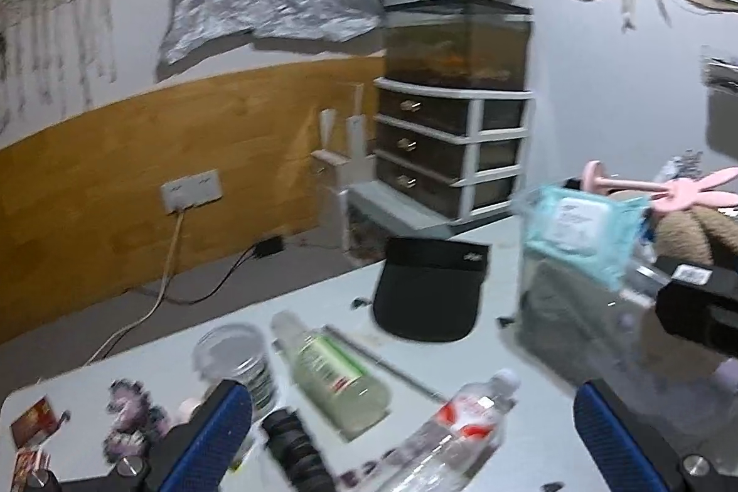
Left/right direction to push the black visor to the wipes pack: right.
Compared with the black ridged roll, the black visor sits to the right in the photo.
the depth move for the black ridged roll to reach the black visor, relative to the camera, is farther
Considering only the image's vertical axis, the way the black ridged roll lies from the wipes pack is down.
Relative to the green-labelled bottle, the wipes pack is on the right in the image.
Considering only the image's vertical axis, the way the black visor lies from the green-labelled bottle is up.
